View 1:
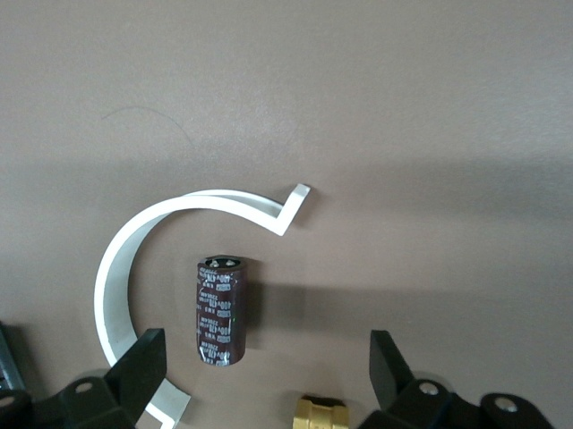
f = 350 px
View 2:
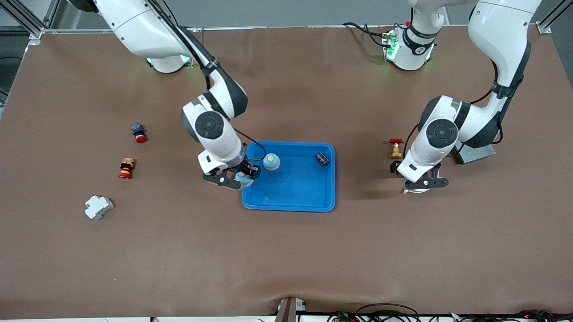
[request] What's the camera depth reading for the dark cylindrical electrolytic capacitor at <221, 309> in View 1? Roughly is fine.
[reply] Around 20 cm.
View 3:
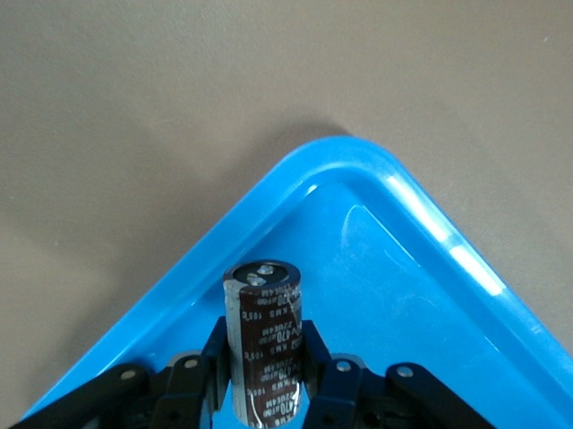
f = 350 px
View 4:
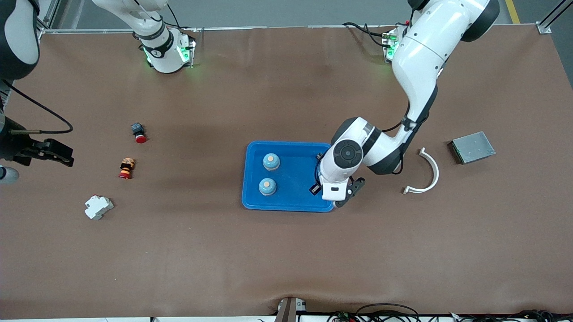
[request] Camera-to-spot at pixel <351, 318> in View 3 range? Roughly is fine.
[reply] Around 20 cm.
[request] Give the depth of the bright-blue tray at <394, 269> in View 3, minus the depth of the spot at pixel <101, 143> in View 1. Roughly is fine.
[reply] -3 cm.
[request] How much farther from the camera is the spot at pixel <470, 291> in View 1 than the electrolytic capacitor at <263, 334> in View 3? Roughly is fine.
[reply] 7 cm.
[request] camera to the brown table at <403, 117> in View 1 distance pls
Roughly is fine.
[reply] Around 19 cm.
